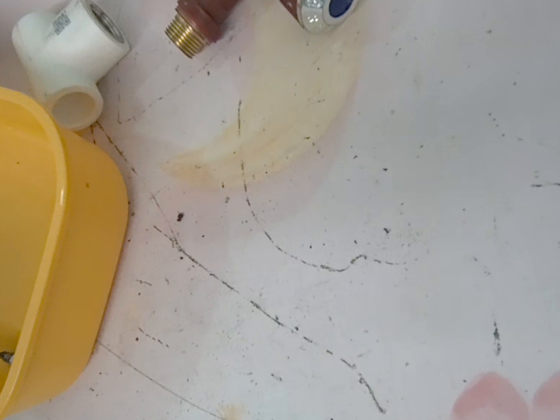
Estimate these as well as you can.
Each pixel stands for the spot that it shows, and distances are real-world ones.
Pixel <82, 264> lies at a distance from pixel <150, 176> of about 2.6 inches.
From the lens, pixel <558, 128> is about 8.3 inches away.
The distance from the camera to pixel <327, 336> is 9.2 inches.
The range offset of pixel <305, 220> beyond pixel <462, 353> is 1.3 inches.
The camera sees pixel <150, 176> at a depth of 11.1 inches.
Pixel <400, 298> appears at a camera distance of 8.8 inches.
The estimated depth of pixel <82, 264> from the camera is 9.4 inches.
